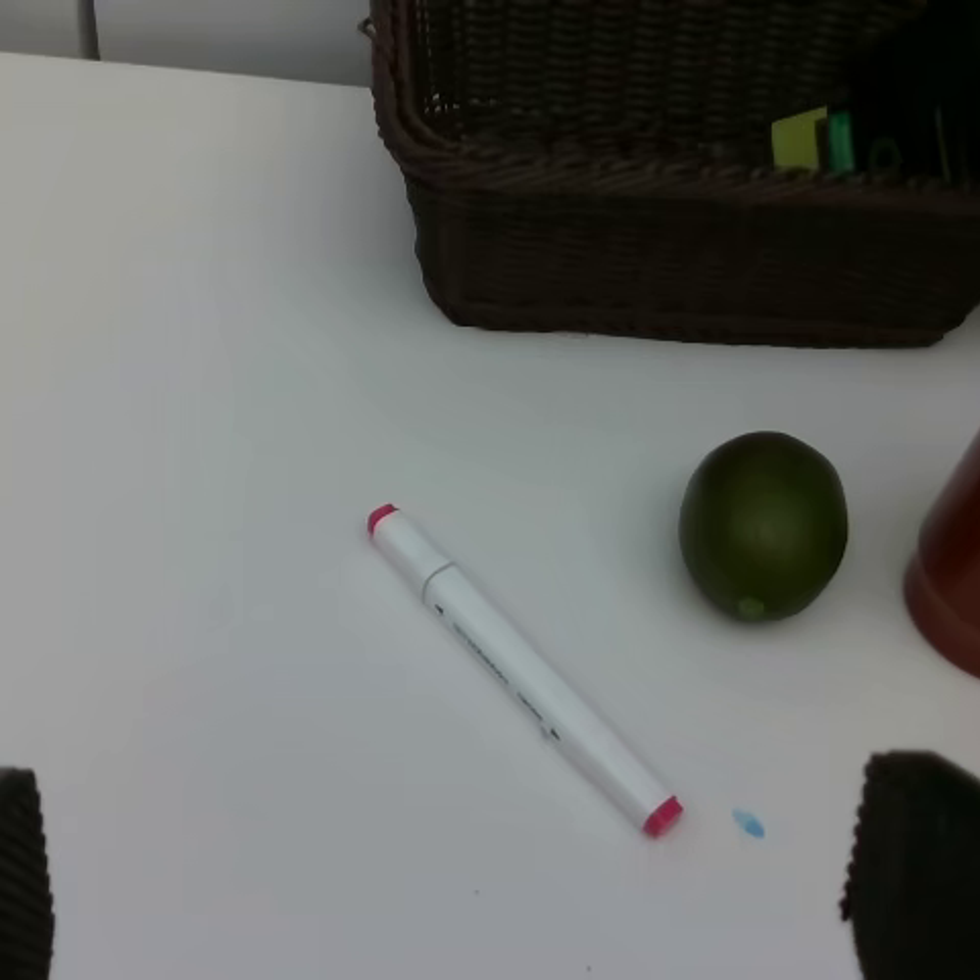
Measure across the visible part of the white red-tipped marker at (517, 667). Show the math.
True size: about 16.0 cm
Endpoints: (371, 512), (669, 829)
Size in the image = sqrt((669 - 371)^2 + (829 - 512)^2) = 435 px
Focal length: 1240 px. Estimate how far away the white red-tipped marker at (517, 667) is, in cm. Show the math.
Distance = focal length * true size / size in the image = 1240 * 16.0 / 435 = 45.6 cm
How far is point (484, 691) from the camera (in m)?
0.450
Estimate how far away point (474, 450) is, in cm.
52.3
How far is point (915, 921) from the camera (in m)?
0.102
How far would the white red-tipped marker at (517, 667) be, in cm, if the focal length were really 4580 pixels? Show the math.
Distance = focal length * true size / size in the image = 4580 * 16.0 / 435 = 168.5 cm
